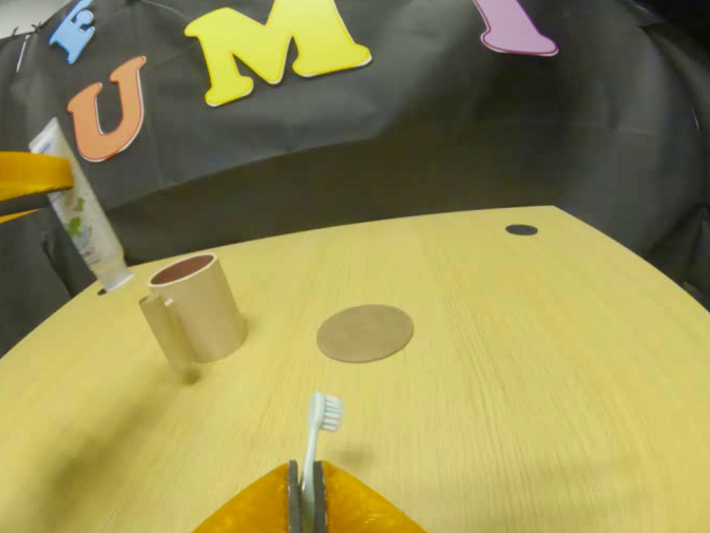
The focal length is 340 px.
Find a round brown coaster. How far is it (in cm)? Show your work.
Location: (367, 330)
Edge pixels: (318, 340), (412, 326)
Size in pixels = √((412 - 318)² + (340 - 326)²) = 95 px
Physical size ≈ 8.8 cm
Depth = focal length × physical size / size in pixels = 340 × 8.8 / 95 = 31.5 cm
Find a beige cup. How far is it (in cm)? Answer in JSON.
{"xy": [189, 286], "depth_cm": 27.7}
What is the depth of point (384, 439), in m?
0.20
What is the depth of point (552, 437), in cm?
15.9
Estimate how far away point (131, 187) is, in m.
0.72
